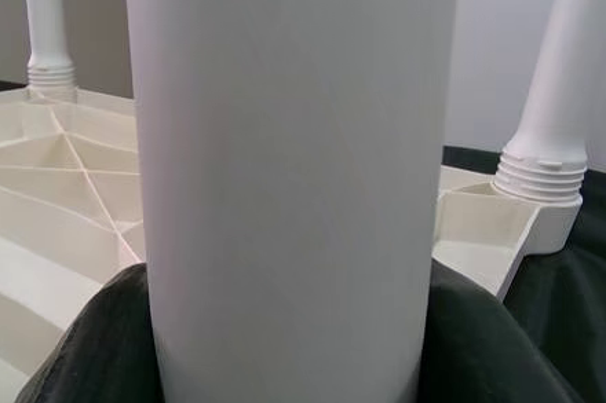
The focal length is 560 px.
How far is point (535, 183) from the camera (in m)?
0.400
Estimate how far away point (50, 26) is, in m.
0.550
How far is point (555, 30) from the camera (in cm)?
39.6
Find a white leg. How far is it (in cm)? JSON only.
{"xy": [291, 22], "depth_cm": 5.4}
